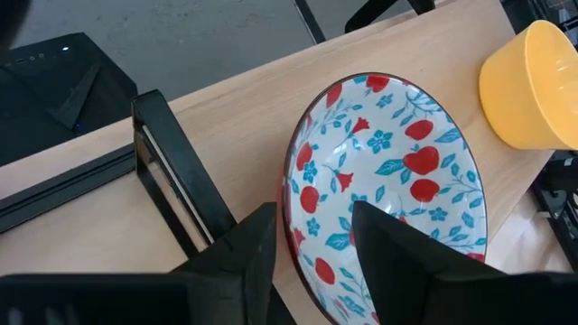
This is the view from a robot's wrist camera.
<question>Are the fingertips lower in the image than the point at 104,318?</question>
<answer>no</answer>
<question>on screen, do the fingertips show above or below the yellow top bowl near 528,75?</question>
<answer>below</answer>
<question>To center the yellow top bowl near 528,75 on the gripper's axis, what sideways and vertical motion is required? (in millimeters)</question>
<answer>177mm to the right, then 44mm up</answer>
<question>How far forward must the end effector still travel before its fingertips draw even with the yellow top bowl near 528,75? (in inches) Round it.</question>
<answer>6in</answer>
